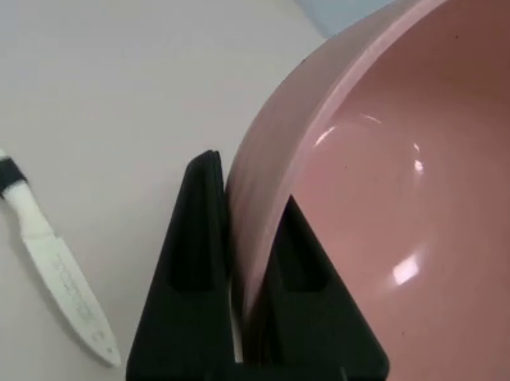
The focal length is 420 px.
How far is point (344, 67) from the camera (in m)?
0.078
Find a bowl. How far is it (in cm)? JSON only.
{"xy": [429, 134], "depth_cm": 15.5}
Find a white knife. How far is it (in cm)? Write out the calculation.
Location: (53, 258)
Edges: (32, 257), (62, 240)
Size in the image = sqrt((62 - 32)**2 + (257 - 240)**2) = 34 px
Real size ~ 2.4 cm
Depth = focal length * real size / size in the image = 420 * 2.4 / 34 = 29.6 cm
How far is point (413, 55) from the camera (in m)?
0.131
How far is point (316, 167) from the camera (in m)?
0.148
